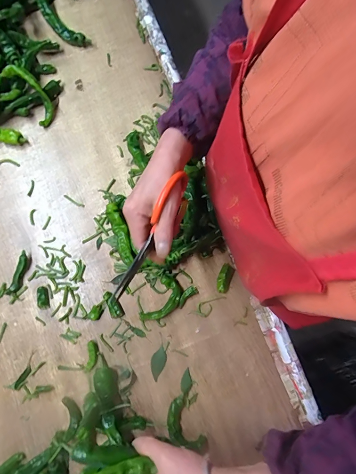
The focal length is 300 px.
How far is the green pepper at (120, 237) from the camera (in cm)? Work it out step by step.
Edge pixels: (110, 202), (130, 264)
True size ≈ 11.7 cm
Size in pixels = √((130 - 110)² + (264 - 202)²) = 65 px
Depth = focal length · true size / size in pixels = 300 · 11.7 / 65 = 54.0 cm
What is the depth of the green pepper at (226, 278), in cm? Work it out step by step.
Edge pixels: (228, 263), (219, 292)
True size ≈ 5.5 cm
Size in pixels = √((228 - 219)² + (292 - 263)²) = 30 px
Depth = focal length · true size / size in pixels = 300 · 5.5 / 30 = 55.0 cm
